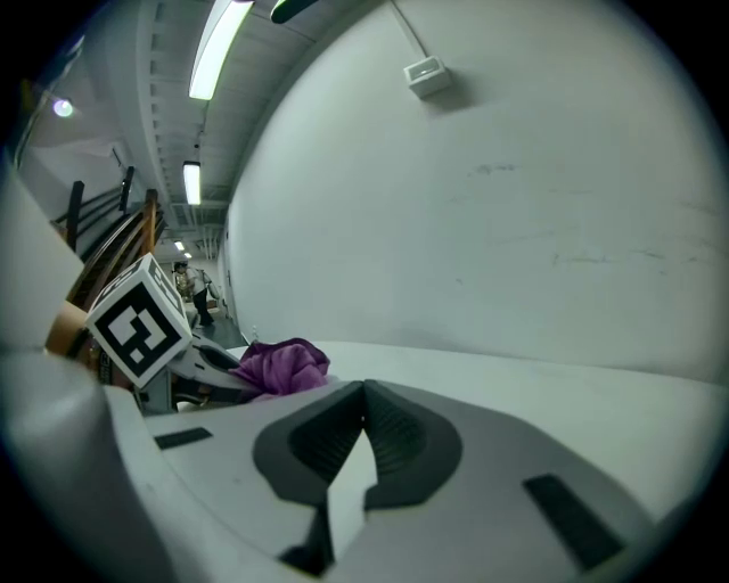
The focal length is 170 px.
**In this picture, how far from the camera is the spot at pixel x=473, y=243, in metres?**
Roughly 0.255 m

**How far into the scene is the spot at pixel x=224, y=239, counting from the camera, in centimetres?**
Roughly 282.2 cm

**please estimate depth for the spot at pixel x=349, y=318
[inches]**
Roughly 19.3 in

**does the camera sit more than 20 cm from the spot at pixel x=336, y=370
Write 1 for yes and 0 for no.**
1

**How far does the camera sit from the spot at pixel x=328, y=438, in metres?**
Roughly 0.068 m

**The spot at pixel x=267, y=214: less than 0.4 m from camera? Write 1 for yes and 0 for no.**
0

